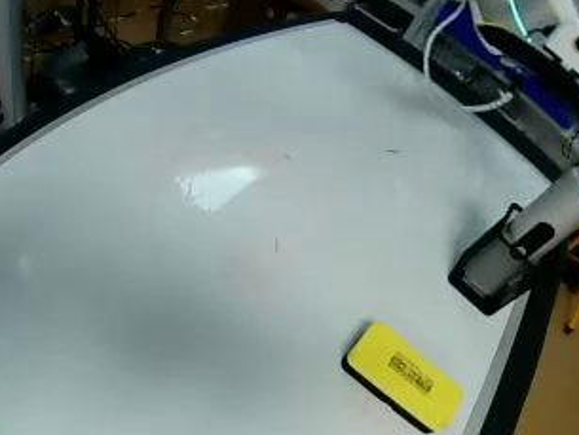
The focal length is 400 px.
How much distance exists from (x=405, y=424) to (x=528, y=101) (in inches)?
72.92

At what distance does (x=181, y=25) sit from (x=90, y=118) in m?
1.705

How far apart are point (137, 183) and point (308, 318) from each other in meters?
0.225

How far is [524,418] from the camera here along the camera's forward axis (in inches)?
46.17

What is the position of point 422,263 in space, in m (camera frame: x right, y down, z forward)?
(0.150, 0.050, 0.435)

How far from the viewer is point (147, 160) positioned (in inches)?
16.66

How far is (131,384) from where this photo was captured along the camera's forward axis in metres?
0.279

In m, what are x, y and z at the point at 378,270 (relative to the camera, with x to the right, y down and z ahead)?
(0.093, 0.055, 0.410)

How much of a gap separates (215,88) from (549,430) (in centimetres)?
161.6

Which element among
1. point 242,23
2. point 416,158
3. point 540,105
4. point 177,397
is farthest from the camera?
point 242,23

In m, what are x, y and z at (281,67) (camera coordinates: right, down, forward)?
(-0.024, -0.236, 0.605)

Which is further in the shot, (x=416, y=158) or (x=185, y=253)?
(x=416, y=158)

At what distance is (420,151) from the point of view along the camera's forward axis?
0.571m

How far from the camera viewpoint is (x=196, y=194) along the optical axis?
410 millimetres

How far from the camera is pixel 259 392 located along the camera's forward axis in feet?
0.988

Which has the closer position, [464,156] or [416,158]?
[416,158]

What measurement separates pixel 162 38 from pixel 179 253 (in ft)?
5.904

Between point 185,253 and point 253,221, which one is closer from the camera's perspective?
point 185,253

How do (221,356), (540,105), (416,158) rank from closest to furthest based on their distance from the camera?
(221,356), (416,158), (540,105)

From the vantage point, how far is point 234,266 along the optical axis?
0.370 metres

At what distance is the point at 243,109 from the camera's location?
51.6cm

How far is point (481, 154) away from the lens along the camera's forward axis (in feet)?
2.065

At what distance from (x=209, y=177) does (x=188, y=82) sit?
0.588ft
